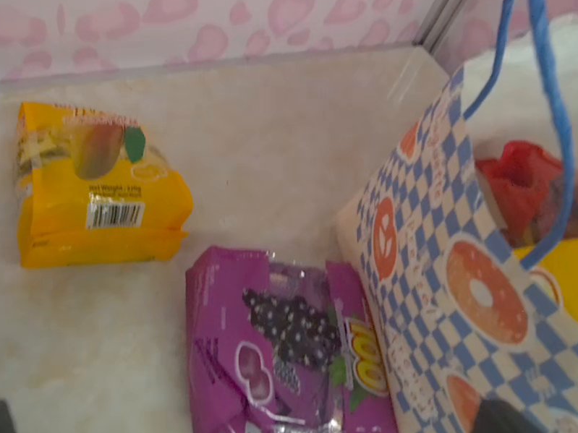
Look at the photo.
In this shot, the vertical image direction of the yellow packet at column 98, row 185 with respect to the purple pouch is up.
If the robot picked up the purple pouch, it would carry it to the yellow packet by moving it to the left in the frame.
